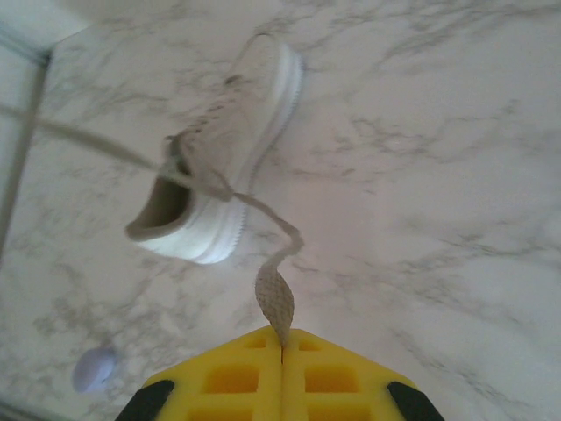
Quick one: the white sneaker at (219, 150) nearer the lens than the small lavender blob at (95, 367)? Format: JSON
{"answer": true}
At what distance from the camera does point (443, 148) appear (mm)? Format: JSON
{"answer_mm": 319}
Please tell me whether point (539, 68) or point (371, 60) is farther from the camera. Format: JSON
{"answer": "point (371, 60)"}
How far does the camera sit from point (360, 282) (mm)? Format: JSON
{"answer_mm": 325}
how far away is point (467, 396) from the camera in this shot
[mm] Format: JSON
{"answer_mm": 265}
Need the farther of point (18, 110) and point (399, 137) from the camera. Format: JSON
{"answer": "point (18, 110)"}
